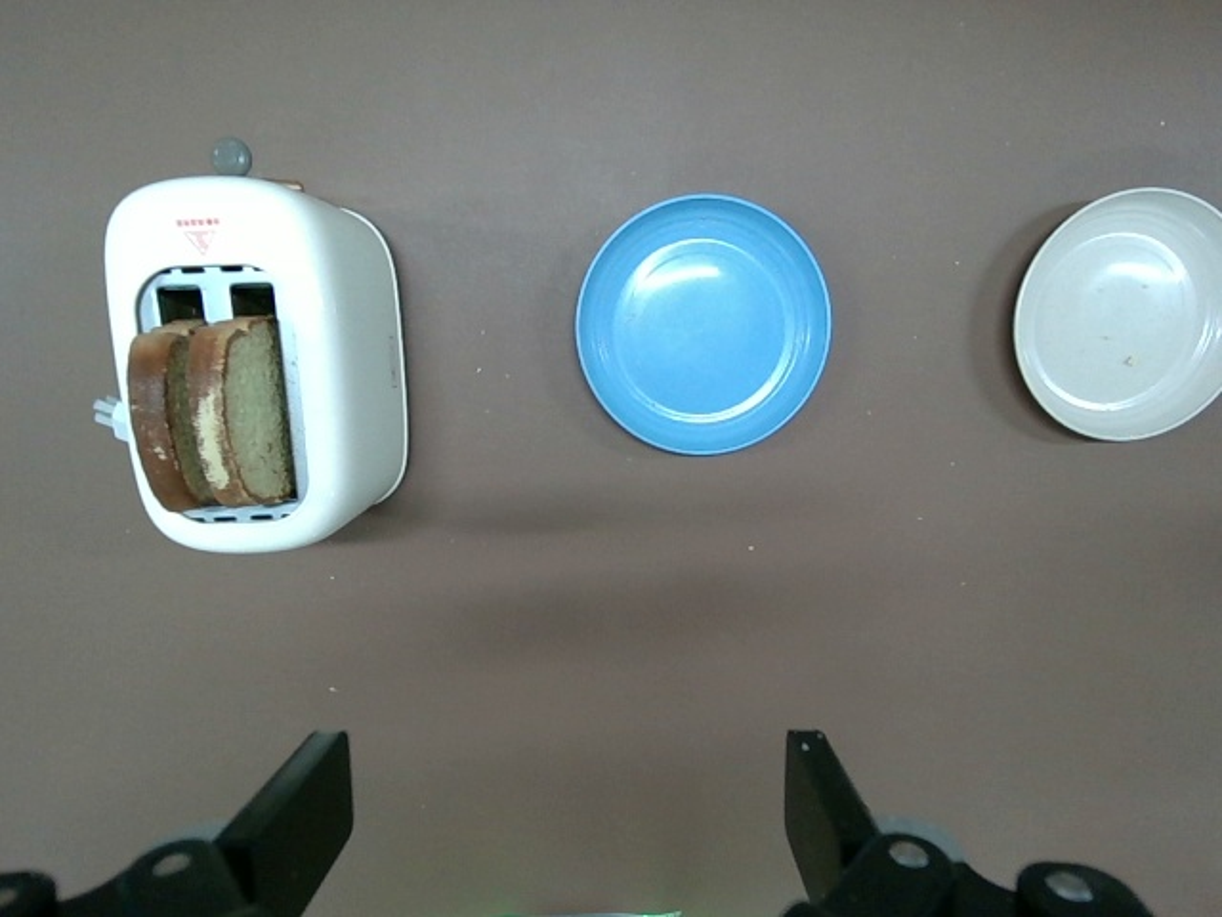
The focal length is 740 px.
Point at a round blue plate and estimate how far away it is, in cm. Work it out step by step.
Location: (701, 304)
Endpoints: (612, 415), (794, 233)
Span in pixels = sqrt((794 - 612)^2 + (415 - 233)^2) = 257 px
Actual span ≈ 19.8 cm
Depth = focal length * actual span / span in pixels = 740 * 19.8 / 257 = 57.0 cm
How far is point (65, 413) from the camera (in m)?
0.587
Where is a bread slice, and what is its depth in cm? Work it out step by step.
Location: (235, 373)
Endpoints: (228, 321), (249, 505)
Span in pixels = sqrt((249 - 228)^2 + (505 - 321)^2) = 185 px
Actual span ≈ 10.0 cm
Depth = focal length * actual span / span in pixels = 740 * 10.0 / 185 = 40.0 cm
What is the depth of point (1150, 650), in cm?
66.6
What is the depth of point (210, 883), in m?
0.099
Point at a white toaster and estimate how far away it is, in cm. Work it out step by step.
Location: (214, 247)
Endpoints: (252, 178), (252, 551)
Span in pixels = 551 - 178 = 373 px
Actual span ≈ 21.8 cm
Depth = focal length * actual span / span in pixels = 740 * 21.8 / 373 = 43.2 cm
